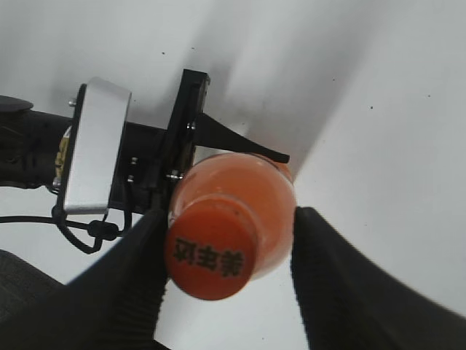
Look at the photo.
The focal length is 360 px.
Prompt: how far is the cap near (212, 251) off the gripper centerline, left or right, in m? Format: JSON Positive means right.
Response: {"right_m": -0.006}

